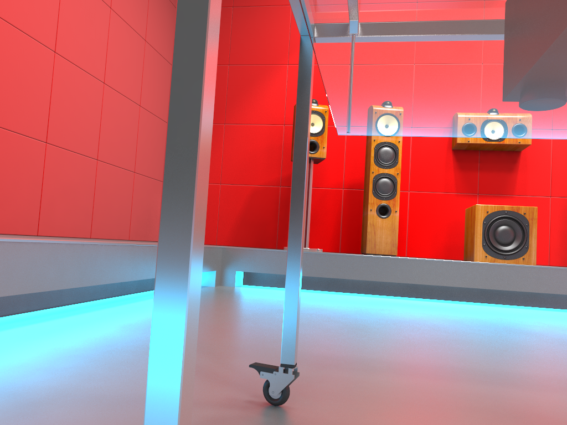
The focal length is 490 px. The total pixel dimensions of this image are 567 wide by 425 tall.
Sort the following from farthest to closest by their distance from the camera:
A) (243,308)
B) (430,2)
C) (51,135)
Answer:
1. (51,135)
2. (243,308)
3. (430,2)

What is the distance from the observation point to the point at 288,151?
12.9ft

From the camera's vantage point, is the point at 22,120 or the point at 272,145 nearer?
the point at 22,120

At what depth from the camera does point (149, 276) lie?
2.12 metres

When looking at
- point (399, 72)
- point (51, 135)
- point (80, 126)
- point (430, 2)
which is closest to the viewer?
point (430, 2)

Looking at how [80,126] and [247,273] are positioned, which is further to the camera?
[247,273]

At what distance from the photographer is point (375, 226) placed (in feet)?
10.6

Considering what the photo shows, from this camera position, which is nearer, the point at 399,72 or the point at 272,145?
the point at 399,72

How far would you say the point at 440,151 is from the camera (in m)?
3.73

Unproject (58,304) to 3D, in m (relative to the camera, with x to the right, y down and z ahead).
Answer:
(-0.84, 0.34, 1.83)

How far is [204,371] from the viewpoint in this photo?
1.04m

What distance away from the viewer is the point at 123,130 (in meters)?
3.42

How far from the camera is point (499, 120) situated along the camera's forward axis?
713 mm

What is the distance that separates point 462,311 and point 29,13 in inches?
104

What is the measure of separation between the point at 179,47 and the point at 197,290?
170mm

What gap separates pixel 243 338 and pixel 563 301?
2362mm

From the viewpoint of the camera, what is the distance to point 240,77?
4.05m

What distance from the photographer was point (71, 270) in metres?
1.57

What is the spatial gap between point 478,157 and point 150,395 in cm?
373

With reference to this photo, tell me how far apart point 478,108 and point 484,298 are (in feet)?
8.72

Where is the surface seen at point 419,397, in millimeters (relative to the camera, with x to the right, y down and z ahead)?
(264, 358, 951)

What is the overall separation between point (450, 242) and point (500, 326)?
5.52 feet

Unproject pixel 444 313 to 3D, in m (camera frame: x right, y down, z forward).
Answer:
(0.78, 0.49, 2.37)
